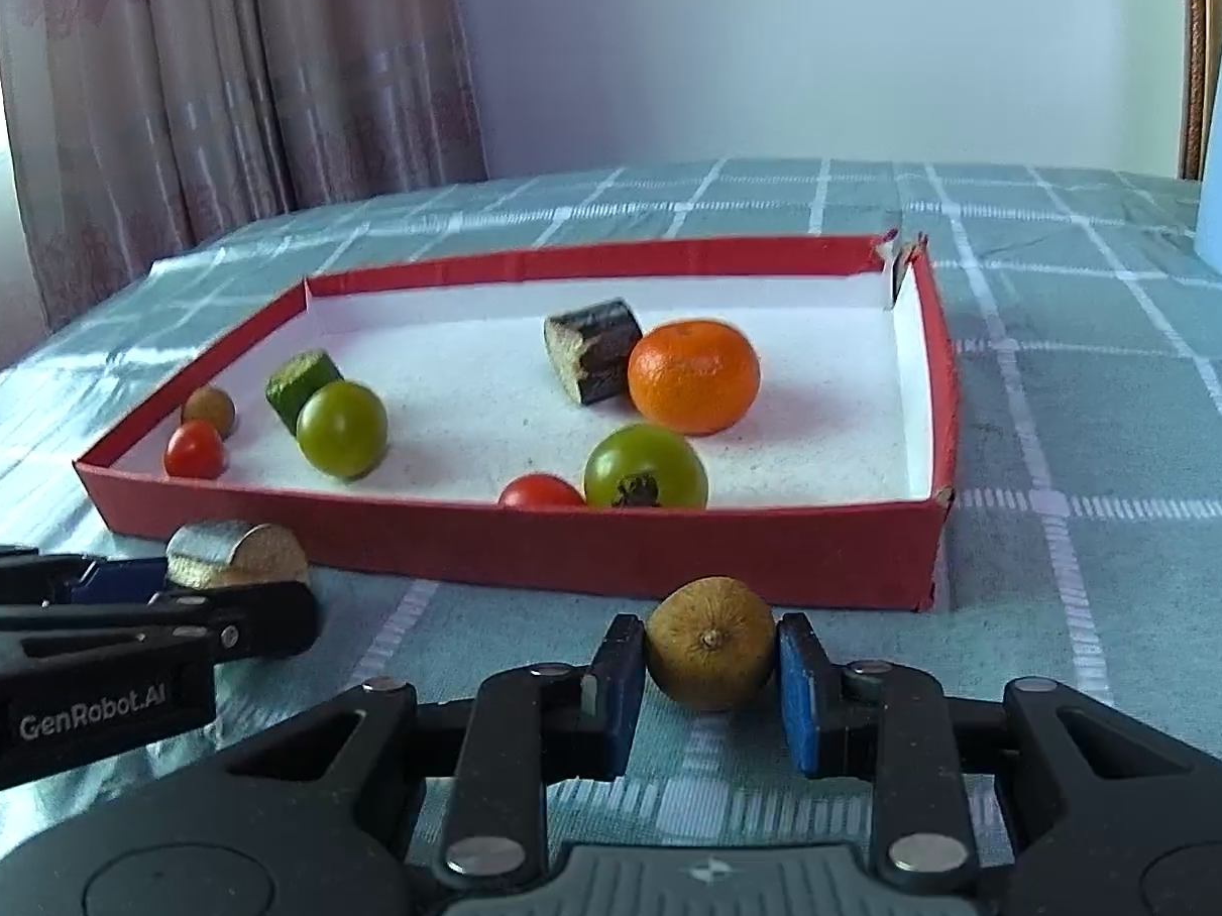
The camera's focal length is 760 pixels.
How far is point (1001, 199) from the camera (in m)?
0.501
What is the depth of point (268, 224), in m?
0.694
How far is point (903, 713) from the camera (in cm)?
8.5
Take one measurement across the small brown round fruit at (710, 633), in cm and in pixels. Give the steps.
Actual size ≈ 2.6 cm
Endpoints: (710, 577), (710, 711)
Size in pixels = 711 - 577 = 134 px
